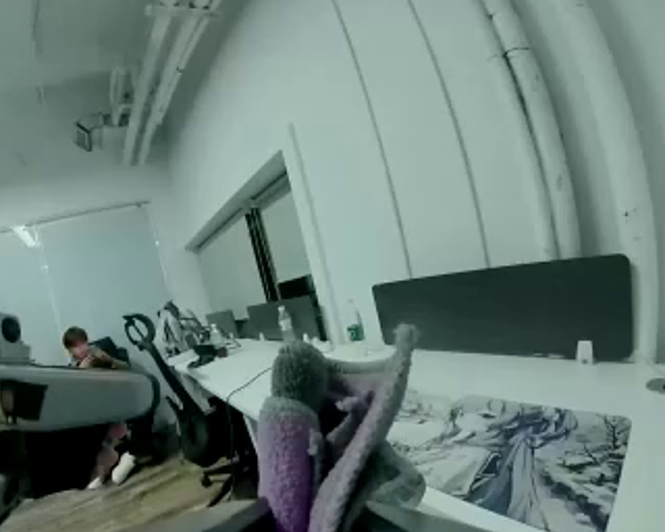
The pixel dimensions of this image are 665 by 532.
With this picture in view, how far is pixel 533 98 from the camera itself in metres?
0.728

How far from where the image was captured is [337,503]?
68 mm

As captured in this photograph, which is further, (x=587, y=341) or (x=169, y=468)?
(x=169, y=468)

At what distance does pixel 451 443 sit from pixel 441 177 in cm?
84.0

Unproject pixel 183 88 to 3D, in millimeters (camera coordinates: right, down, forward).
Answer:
(-1275, -1646, 2600)

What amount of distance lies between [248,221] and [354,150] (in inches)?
50.19

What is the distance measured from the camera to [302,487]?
77mm

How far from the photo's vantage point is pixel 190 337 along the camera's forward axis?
2.245 metres

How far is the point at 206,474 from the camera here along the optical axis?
1.554m

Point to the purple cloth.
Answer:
(312,418)

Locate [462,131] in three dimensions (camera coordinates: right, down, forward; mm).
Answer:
(400, -429, 962)

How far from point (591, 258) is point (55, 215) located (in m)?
3.889

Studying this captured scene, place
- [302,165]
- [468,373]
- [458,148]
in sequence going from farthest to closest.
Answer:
[302,165] → [458,148] → [468,373]

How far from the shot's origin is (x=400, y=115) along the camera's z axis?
1118mm

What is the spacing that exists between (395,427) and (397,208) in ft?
2.709

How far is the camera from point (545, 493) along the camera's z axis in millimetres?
297

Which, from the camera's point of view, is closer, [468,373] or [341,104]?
[468,373]

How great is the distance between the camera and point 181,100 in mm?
2667
